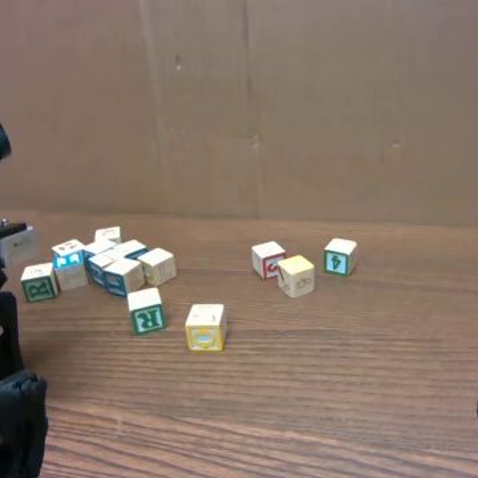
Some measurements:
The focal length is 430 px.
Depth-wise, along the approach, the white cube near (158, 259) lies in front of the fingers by 14.1 inches.
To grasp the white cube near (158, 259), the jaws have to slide left.
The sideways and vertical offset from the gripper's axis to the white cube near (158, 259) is 5.2 inches left and 6.0 inches down.
